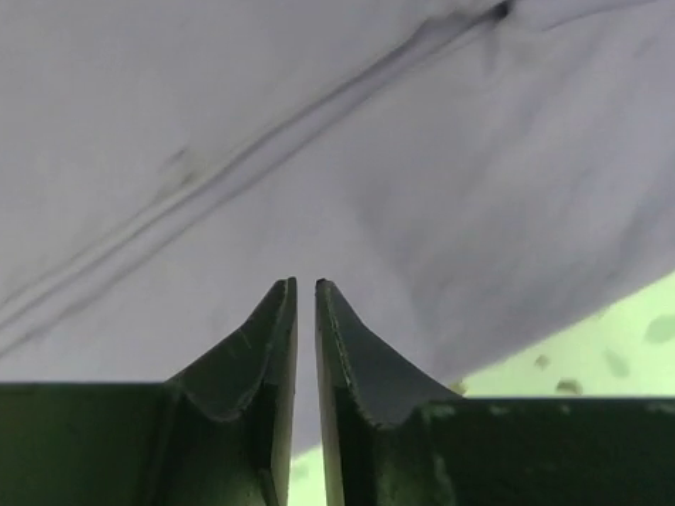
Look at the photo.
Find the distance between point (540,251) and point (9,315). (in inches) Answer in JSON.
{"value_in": 9.0}
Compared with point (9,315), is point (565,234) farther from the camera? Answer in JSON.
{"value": false}
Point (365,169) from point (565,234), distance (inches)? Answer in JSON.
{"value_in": 2.9}
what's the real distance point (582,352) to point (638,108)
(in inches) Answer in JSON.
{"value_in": 3.5}
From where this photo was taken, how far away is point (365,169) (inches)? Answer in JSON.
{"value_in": 7.8}
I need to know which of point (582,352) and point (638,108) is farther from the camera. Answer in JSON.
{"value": "point (582,352)"}
